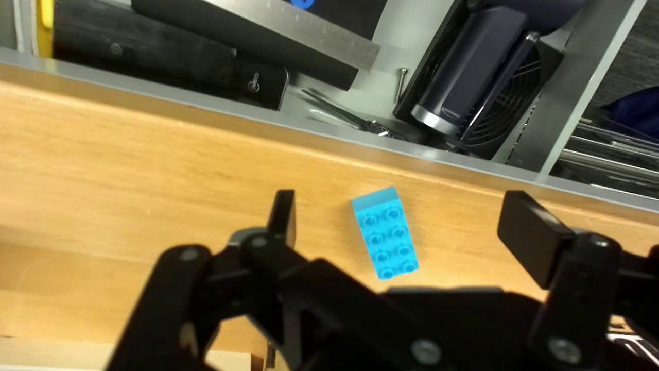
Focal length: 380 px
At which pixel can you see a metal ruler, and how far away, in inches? <309, 31>, 13in
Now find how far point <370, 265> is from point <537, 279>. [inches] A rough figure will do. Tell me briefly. Measured point to point, point <537, 279> and point <370, 265> are 7in apart.
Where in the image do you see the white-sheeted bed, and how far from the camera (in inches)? This image doesn't seem to have a white-sheeted bed in it.
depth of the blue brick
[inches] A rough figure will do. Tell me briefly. Seen from the camera, the blue brick lies at a depth of 11in.
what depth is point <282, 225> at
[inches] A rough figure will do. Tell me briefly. In this image, the depth of point <282, 225> is roughly 5in.
